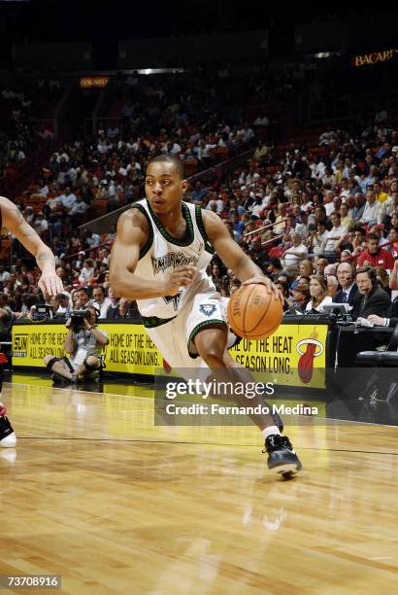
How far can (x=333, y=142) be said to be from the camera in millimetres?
18672

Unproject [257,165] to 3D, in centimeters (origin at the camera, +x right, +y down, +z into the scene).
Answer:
(140, -314, 1988)

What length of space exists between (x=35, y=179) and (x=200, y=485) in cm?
2215

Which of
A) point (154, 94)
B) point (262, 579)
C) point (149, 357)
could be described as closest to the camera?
point (262, 579)

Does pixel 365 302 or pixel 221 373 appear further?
pixel 365 302

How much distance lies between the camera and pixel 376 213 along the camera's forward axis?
12664 millimetres

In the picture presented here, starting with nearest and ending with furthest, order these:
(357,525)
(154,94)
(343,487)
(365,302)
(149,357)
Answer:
(357,525), (343,487), (365,302), (149,357), (154,94)

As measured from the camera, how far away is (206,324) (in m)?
4.77

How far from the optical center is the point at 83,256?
61.0 feet

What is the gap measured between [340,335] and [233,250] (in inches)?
160

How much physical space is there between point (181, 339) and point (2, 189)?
67.1ft

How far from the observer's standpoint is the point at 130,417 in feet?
25.1

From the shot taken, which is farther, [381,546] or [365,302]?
[365,302]

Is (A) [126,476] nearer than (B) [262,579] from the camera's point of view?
No

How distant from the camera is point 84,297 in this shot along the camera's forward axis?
13094 mm

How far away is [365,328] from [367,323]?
14 cm

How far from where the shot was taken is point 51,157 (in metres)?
25.4

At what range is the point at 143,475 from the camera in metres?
4.59

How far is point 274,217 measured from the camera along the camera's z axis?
15227 mm

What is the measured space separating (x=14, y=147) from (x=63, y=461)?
22220mm

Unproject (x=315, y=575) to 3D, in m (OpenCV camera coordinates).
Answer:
(0.37, 0.88, 2.66)

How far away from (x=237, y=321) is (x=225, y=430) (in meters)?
2.28

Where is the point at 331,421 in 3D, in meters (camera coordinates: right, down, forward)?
(1.16, 1.08, 7.27)
